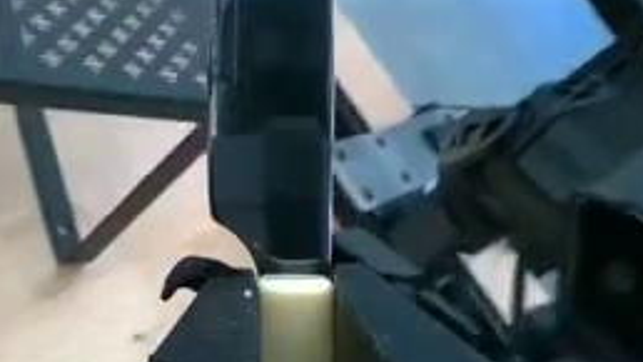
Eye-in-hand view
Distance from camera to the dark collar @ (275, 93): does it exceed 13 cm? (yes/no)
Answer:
no
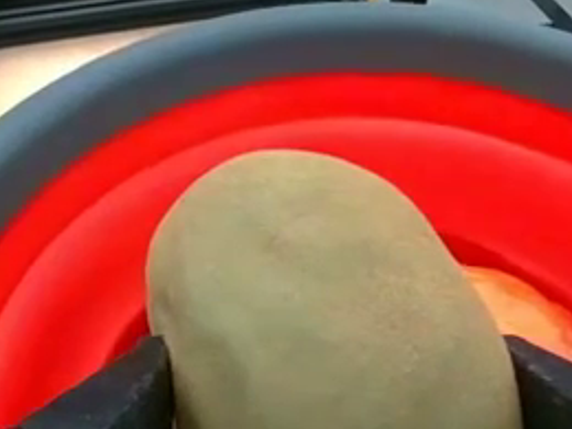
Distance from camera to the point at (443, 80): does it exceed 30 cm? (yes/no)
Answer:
no
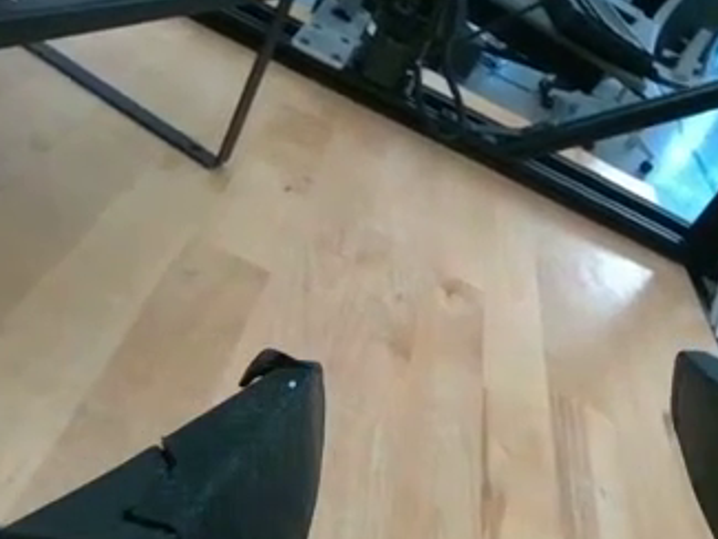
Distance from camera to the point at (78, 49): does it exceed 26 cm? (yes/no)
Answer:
yes
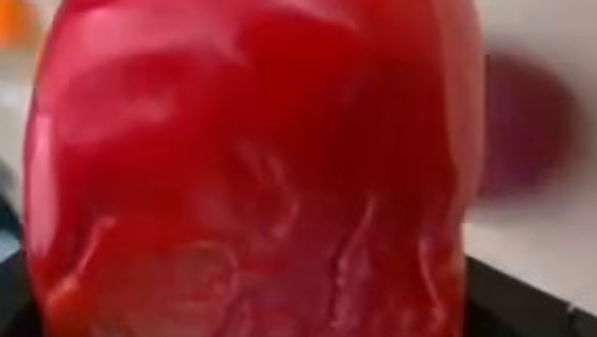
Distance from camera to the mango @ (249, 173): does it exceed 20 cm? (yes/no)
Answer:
no
